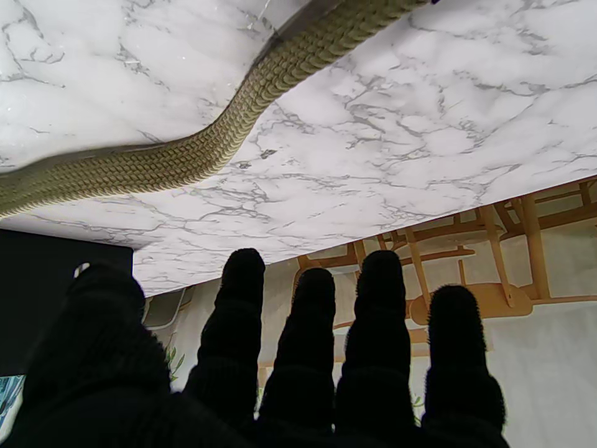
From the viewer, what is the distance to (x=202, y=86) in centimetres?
18.6

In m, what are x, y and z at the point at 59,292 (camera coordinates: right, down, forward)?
(-0.264, 0.076, 0.363)

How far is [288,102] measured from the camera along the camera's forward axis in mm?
206

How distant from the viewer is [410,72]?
0.193 metres

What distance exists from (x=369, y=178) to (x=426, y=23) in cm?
16.3

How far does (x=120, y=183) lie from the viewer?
242 millimetres

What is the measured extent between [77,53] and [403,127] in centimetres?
19.7

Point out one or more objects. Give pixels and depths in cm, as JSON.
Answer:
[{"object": "box", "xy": [22, 298], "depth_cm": 33.6}]

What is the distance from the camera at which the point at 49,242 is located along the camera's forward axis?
367 mm

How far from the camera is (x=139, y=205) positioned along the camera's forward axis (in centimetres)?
32.1

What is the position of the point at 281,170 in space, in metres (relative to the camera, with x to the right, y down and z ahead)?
(-0.014, -0.044, 0.285)

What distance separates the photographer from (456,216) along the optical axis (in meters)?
0.606

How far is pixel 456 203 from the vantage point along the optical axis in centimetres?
39.8

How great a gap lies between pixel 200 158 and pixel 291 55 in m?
0.099

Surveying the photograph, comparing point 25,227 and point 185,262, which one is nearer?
point 25,227

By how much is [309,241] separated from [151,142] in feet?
0.981

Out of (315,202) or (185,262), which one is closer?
(315,202)

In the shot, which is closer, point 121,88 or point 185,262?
point 121,88
